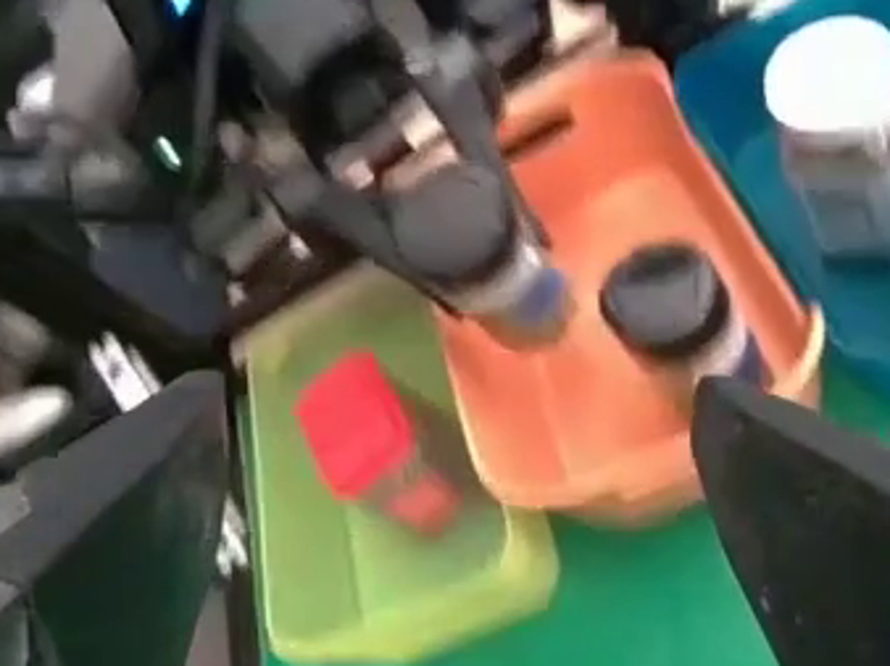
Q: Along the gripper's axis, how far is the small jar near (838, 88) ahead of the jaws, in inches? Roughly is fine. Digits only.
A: 9
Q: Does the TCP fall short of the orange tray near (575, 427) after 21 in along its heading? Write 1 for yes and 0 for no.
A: 0
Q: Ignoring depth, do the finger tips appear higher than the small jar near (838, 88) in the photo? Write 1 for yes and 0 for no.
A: 0
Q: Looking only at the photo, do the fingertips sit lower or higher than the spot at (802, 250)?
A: lower
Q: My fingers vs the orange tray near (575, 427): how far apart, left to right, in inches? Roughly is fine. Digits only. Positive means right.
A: 3
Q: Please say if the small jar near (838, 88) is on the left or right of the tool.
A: right
